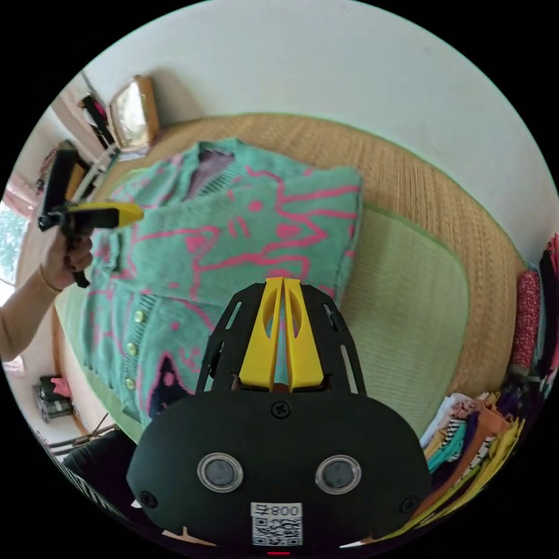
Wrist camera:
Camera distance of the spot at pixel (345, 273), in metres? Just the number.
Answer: 0.188
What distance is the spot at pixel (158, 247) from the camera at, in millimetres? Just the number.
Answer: 223
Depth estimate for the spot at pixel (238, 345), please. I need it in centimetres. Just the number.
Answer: 7.1
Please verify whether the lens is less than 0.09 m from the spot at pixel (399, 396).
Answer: no
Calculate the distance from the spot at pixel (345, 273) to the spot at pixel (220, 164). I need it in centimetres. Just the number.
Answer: 31.0
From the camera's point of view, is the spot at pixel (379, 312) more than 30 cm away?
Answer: no
